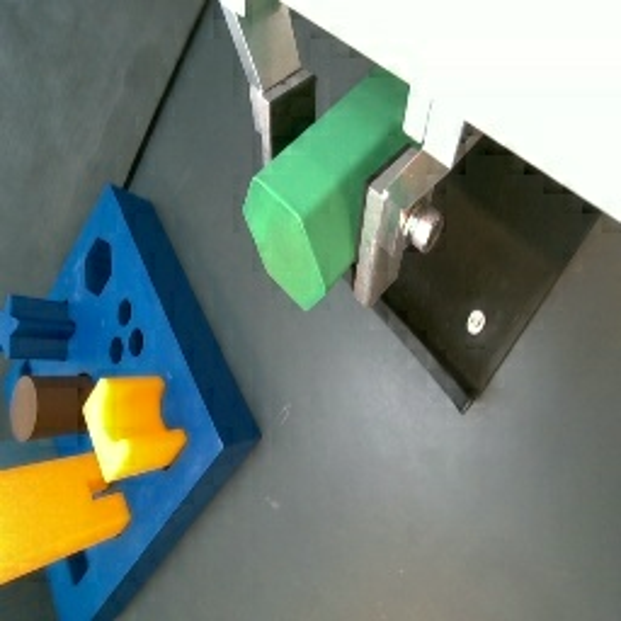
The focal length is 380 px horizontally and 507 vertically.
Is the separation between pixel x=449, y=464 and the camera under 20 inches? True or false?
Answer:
True.
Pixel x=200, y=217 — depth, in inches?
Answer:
Its depth is about 14.5 inches.
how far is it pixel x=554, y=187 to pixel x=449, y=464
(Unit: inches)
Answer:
Looks like 5.4 inches.
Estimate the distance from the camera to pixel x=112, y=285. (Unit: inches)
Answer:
It's about 13.6 inches away.
